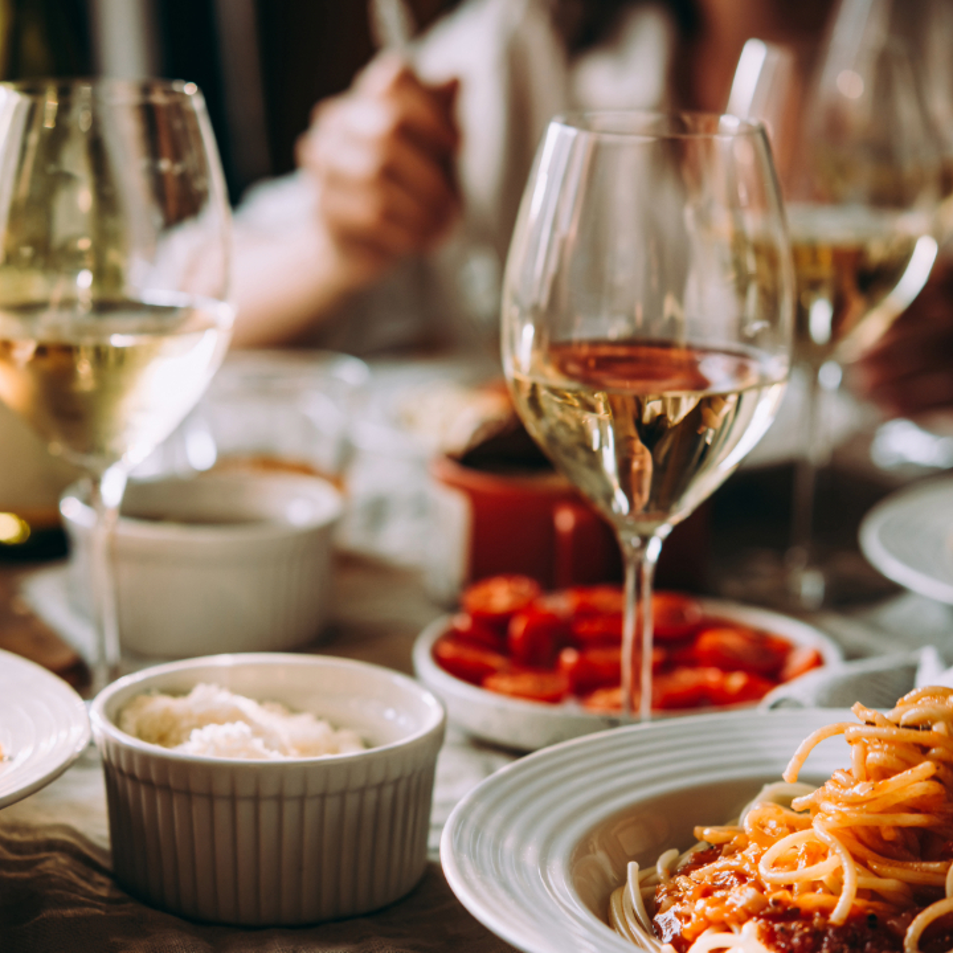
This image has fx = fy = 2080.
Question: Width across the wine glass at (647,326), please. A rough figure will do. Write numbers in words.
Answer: Eighty-two millimetres.

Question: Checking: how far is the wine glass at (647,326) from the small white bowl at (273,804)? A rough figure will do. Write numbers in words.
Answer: One hundred seventy-four millimetres.

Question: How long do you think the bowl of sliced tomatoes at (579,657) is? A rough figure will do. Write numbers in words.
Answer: One hundred forty-two millimetres.

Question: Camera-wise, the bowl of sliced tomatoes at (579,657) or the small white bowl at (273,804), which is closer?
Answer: The small white bowl.

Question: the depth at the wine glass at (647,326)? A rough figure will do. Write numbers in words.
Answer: Six hundred millimetres.

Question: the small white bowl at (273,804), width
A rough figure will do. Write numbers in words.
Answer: Eighty-seven millimetres.

